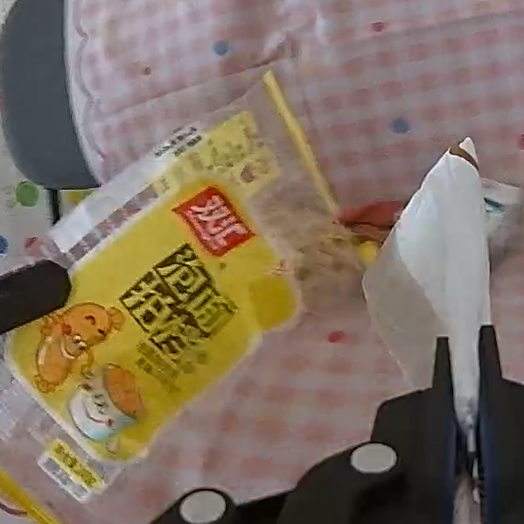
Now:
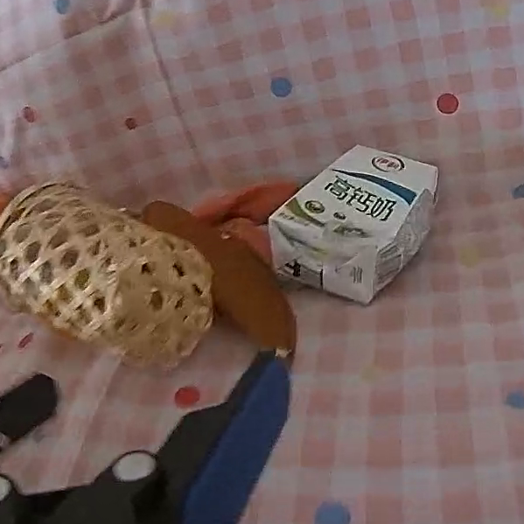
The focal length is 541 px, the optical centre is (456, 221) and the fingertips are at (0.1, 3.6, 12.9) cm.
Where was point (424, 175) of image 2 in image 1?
[511, 194]
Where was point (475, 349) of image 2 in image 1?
out of view
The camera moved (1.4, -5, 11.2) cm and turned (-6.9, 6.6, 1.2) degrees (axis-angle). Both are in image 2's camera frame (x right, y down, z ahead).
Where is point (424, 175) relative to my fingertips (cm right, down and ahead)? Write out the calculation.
Match in image 1: (511, 194)
Lens distortion: small
With the camera's turn undone = (511, 194) rotated by (6.9, -6.6, -1.2) degrees = (447, 128)
Shift in y = 128 − 175 = -47 px
Pixels from centre = 128 − 221 = -93 px
Depth = (focal length × move down − pixels from centre × move ahead) / shift = (541 × (-5) − (-93) × 11.2) / (-47) = (-2705 − (-1041.6)) / (-47) = -1663.4 / (-47) = 35.4 cm
Right of the camera = (x − centre x) × depth / focal length = (424 − 456) × 35.4 / 541 = -2.1 cm
Down from the camera = (y − centre y) × depth / focal length = (175 − 221) × 35.4 / 541 = -3.0 cm
Offset = (right, down, depth) − fingertips = (-2.1, -3.0, 35.4) − (0.1, 3.6, 12.9) = (-2.2, -6.6, 22.5) cm
Between the fingers? no
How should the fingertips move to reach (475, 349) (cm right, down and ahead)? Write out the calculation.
Match in image 1: out of view, so can't triangulate
Estimated depth ≈ 26.6 cm
Right of the camera = (x − centre x) × depth / focal length = (475 − 456) × 26.6 / 541 = 0.9 cm
Down from the camera = (y − centre y) × depth / focal length = (349 − 221) × 26.6 / 541 = 6.3 cm
Offset = (right, down, depth) − fingertips = (0.9, 6.3, 26.6) − (0.1, 3.6, 12.9) = (0.8, 2.7, 13.7) cm
Between the fingers? no
